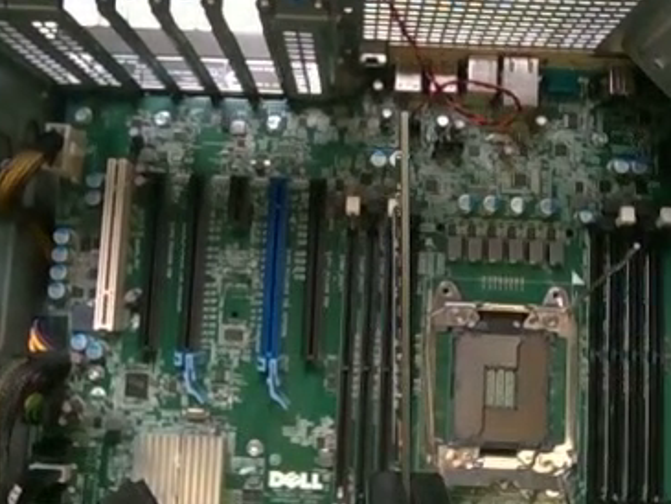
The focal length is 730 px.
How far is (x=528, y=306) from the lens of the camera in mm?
363

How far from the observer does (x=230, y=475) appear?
0.365 meters

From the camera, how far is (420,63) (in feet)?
1.186

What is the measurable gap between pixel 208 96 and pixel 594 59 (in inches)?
7.75

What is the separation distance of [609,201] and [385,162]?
116mm

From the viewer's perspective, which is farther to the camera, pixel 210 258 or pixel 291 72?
pixel 210 258

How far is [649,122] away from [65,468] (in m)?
0.346

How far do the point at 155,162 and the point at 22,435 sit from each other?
0.487 feet

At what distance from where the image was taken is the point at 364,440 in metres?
0.362

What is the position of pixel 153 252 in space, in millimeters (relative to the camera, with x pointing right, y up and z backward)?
(-91, 0, -367)

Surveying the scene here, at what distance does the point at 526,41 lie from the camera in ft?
1.100

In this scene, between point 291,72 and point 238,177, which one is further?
point 238,177

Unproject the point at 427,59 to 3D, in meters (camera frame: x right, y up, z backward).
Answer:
(0.046, 0.097, -0.359)

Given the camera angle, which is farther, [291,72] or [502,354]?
[502,354]

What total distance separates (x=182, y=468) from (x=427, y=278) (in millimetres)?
153

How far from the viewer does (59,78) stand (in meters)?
0.359

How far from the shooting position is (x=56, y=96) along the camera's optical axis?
0.377 metres

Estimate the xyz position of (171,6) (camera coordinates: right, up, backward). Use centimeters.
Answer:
(-6.2, 9.3, -27.2)

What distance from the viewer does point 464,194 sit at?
372mm

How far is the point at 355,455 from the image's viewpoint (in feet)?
1.185

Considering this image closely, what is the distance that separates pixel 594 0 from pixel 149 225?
235 mm
